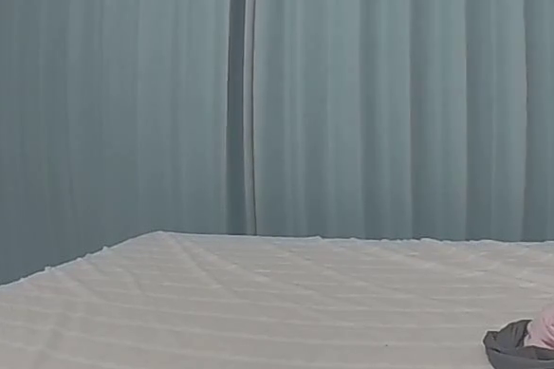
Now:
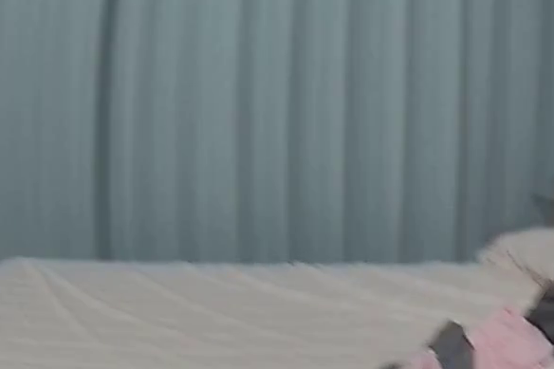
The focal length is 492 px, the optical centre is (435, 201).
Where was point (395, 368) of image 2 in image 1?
[525, 323]
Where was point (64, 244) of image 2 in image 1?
[201, 221]
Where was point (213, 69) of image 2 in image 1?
[339, 56]
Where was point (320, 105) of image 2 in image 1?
[443, 87]
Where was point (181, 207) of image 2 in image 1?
[310, 187]
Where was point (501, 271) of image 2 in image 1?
out of view
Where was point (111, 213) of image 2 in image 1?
[244, 194]
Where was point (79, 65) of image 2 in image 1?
[211, 57]
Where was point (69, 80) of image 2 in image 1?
[203, 70]
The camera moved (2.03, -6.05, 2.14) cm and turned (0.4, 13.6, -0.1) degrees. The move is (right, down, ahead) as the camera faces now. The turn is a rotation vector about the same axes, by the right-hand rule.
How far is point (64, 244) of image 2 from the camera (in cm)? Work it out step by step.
Same point in image 1: (201, 221)
Lens distortion: too large to triangulate
Estimated depth ≈ 150.1 cm
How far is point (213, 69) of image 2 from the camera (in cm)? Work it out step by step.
Same point in image 1: (339, 56)
Lens distortion: too large to triangulate
Estimated depth ≈ 158.9 cm
